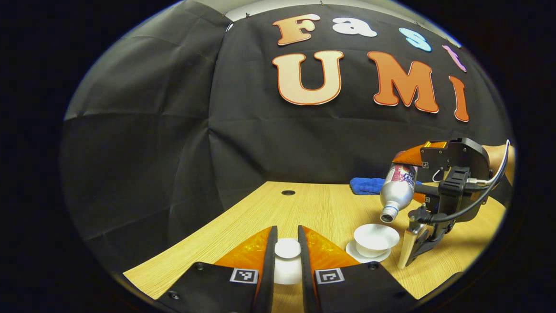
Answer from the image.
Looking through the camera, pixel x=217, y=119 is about 0.674 m away.
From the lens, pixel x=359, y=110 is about 0.541 m away.
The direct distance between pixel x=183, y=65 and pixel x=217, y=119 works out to 0.352 m.
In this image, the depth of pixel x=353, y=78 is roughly 0.510 m.
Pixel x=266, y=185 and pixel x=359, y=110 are 0.552 m apart.
